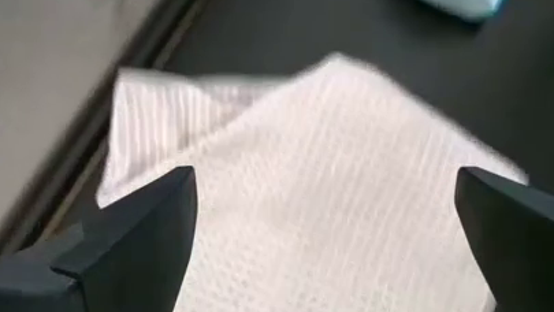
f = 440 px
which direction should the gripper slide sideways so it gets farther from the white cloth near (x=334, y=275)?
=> Left.
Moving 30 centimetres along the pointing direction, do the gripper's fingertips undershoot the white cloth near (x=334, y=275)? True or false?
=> False.
